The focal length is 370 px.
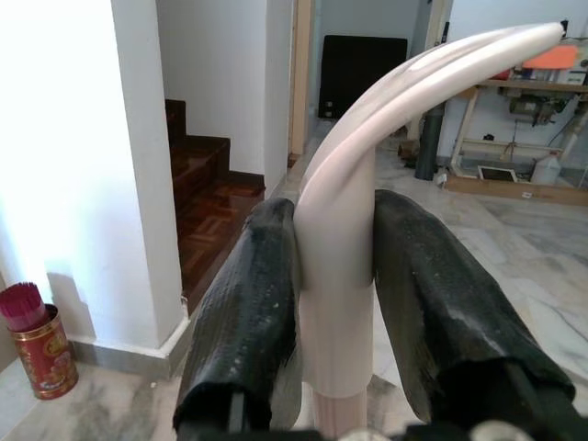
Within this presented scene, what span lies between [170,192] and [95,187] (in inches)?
6.68

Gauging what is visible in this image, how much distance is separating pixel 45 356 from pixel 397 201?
1.059m

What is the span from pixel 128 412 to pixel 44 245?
45.6cm

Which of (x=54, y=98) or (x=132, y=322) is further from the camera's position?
(x=132, y=322)

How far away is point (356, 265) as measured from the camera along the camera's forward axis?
89mm

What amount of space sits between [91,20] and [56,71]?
13.0 cm

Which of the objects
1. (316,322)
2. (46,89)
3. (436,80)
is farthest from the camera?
(46,89)

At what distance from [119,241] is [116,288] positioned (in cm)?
14.2

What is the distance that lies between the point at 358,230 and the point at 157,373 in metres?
1.076

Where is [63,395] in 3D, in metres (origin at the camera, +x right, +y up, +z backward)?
(-0.591, -0.459, -0.946)

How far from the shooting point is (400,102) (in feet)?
0.221

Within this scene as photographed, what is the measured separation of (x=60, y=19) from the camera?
26.11 inches

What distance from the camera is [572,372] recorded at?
1.095 m

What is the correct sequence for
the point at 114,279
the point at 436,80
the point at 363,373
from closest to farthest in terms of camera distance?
the point at 436,80, the point at 363,373, the point at 114,279

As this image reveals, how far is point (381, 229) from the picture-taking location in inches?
3.36

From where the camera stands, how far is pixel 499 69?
0.064m

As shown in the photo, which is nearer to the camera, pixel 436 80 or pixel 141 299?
pixel 436 80

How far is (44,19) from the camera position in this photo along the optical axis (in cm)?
66.9

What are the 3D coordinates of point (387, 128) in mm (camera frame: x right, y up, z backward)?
(18, 17, -72)

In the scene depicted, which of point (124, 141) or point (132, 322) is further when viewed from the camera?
point (132, 322)

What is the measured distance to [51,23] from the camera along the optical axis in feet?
2.195

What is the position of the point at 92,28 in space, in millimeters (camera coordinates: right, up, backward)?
(-361, 333, -658)

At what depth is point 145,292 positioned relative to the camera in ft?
2.934
